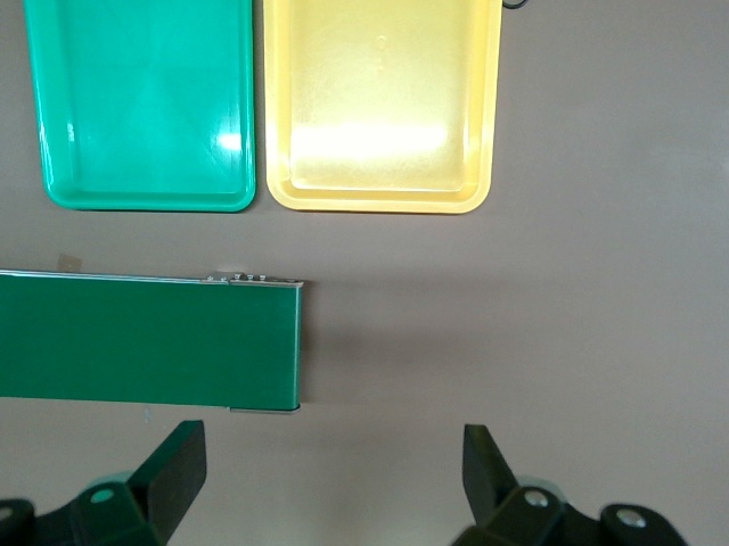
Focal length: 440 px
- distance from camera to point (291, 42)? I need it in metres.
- Estimated at 0.514 metres.
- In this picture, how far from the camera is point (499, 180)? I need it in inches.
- Roughly 21.3 inches from the viewpoint.
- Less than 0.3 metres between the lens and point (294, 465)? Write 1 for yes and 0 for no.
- 0
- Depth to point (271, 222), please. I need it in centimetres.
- About 55.1 centimetres from the camera.
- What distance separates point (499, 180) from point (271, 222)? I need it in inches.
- That's roughly 11.3 inches.
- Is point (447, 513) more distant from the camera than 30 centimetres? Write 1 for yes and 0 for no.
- 1
